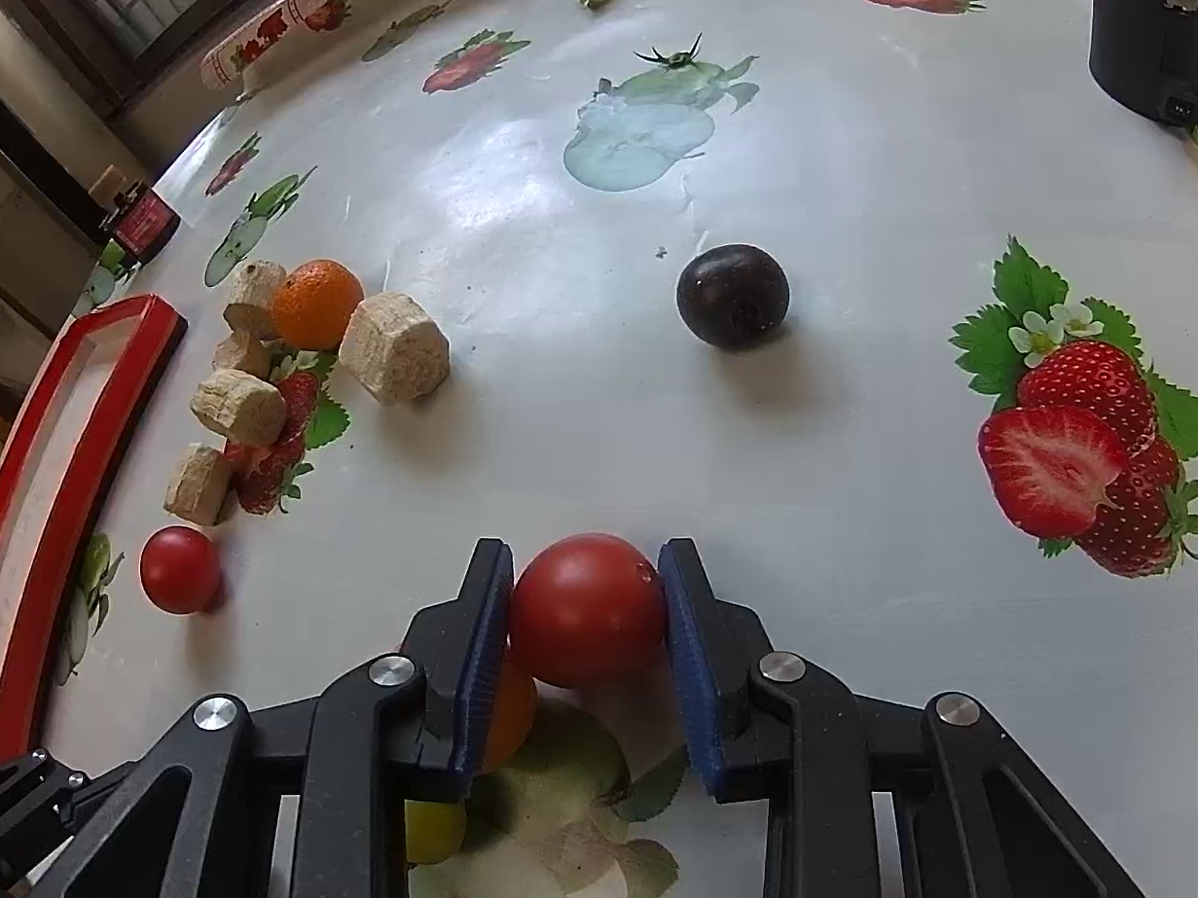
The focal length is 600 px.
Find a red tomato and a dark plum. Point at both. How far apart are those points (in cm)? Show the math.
Red tomato: pixel (588, 609), depth ≈ 10.1 cm
Dark plum: pixel (732, 295), depth ≈ 13.9 cm
Gap in the image plane ≈ 7.1 cm
Depth gap = 13.9 - 10.1 = 3.8 cm
Straight-line distance = sqrt(gap in the image plane^2 + depth gap^2) = sqrt(7.1^2 + 3.8^2) = 8.1 cm
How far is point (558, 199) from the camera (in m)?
0.215
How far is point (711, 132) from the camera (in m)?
0.204
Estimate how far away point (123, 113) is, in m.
1.483
